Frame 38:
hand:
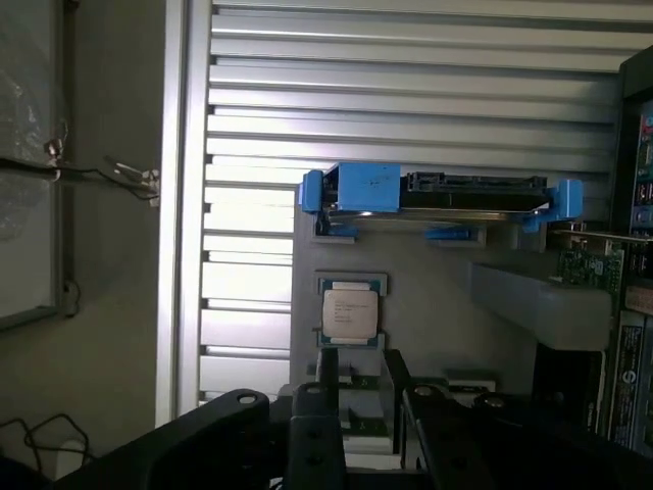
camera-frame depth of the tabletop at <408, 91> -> 12.7 inches or so.
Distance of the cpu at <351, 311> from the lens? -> The cpu at <351, 311> sits about 12.2 inches away.
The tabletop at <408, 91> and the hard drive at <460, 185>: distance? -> 7.2 inches
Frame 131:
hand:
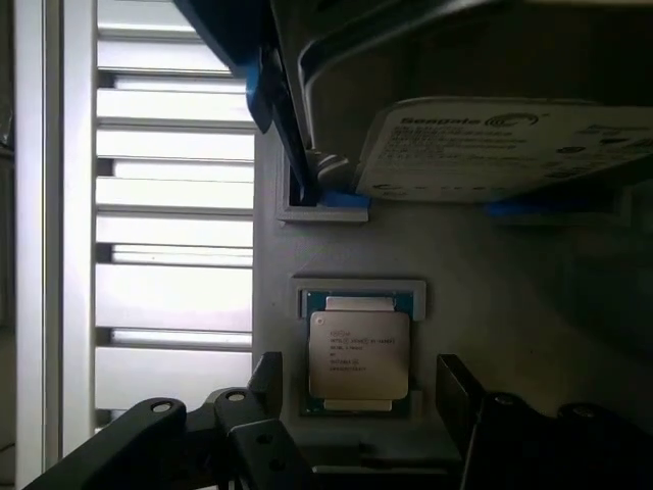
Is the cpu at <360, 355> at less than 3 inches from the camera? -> No
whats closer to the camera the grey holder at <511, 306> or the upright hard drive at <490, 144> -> The upright hard drive, it seems.
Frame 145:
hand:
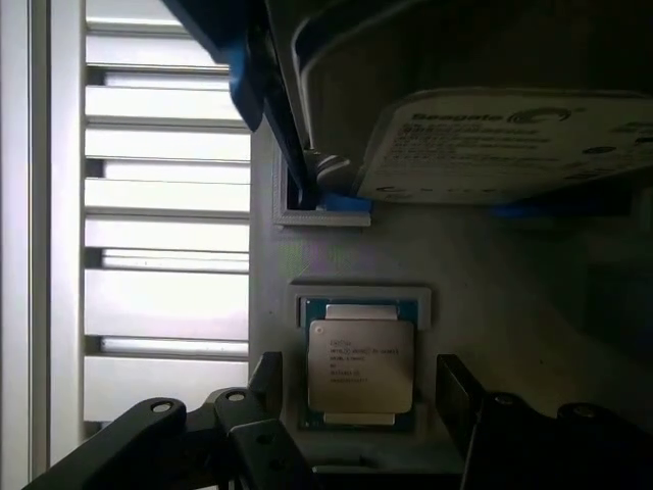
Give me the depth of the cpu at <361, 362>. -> Close to 6.2 inches.
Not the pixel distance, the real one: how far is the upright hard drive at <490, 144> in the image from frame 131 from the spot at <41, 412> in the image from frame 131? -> Around 8.8 inches, point to point.
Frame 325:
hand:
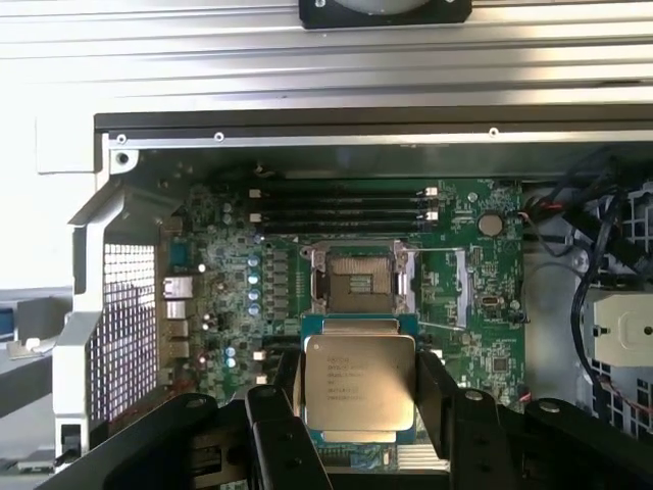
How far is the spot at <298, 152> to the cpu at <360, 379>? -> Just about 5.4 inches.
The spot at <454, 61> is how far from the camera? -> It's 14.6 inches away.
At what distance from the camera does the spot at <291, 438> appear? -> I'd say 3.2 inches.
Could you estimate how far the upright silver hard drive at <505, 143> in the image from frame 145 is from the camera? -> The upright silver hard drive at <505, 143> in the image from frame 145 sits about 2.8 inches away.
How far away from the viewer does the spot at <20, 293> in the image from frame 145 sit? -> The spot at <20, 293> in the image from frame 145 sits about 7.0 inches away.
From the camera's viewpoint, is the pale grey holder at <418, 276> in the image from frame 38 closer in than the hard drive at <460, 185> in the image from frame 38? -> No
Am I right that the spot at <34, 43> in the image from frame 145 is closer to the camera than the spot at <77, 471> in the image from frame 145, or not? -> No
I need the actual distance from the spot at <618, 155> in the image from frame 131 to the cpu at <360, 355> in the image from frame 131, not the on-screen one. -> 4.5 inches or so.
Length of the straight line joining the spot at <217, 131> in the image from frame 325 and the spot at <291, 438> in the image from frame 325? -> Straight line: 6.5 inches.
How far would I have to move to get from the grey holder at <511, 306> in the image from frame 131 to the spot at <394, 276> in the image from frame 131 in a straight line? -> 2.1 inches or so.
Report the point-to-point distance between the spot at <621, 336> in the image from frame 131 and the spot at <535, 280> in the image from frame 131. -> roughly 1.5 inches
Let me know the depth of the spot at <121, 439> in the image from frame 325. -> Around 3.2 inches.
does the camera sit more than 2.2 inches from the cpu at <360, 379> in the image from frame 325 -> Yes
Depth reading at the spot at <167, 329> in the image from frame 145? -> Depth: 7.1 inches.
